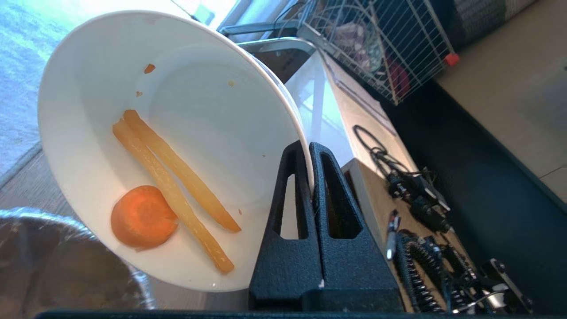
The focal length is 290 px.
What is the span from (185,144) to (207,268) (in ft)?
0.224

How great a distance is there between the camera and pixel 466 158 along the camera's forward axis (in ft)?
2.712

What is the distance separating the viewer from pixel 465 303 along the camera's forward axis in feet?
1.277

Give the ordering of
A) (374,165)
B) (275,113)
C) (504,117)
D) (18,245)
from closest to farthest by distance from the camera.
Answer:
(275,113) < (18,245) < (374,165) < (504,117)

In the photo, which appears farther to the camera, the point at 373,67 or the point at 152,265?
the point at 373,67

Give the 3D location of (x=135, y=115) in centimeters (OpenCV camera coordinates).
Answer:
(-8.0, -2.4, 15.2)

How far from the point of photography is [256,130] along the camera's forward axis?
0.476 ft

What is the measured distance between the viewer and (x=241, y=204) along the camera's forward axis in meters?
0.165

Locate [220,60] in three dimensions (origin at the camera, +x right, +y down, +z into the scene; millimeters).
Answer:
(-29, -45, 129)

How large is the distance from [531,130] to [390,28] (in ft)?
1.534

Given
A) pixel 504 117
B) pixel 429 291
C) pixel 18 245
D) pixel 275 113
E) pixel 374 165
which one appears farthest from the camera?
pixel 504 117

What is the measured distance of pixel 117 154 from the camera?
15.1 centimetres

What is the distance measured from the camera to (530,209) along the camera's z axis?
654mm

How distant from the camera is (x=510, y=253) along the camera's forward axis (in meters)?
0.641

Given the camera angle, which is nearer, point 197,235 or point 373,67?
point 197,235

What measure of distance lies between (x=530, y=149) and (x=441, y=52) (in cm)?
37.9

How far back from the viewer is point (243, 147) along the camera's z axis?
15.5 cm

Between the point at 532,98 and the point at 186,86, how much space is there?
0.921 metres

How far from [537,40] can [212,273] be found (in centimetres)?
105.3

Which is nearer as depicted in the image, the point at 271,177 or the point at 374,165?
the point at 271,177

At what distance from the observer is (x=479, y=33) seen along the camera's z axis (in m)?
0.877

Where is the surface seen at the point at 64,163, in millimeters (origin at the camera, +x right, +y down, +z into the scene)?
(-100, 1, 128)

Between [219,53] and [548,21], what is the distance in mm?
1058
